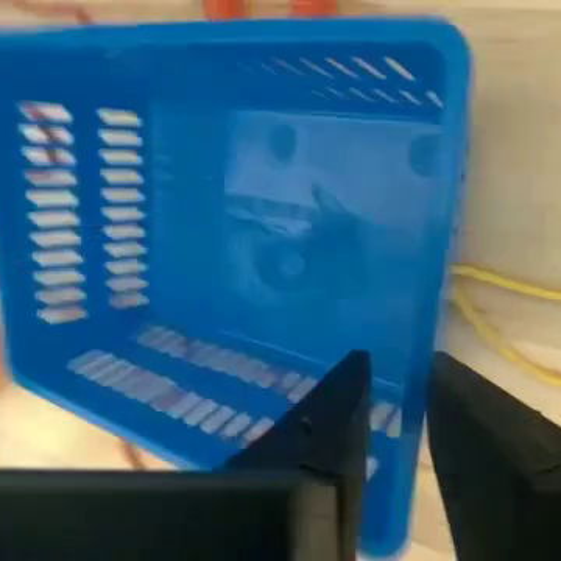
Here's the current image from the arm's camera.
### lateral offset of the blue basket at (225, 158) from the gripper fingers (centimeters)?
left by 5.8 centimeters

### Ignoring left-right and up-down, how far ahead of the fingers along the gripper's axis is the blue basket at (225, 158) (centimeters)?
about 8.8 centimeters

### How much do I need to move up or down, in my own frame, to center the gripper on the blue basket at (225, 158) (centimeters)?
up by 3.4 centimeters

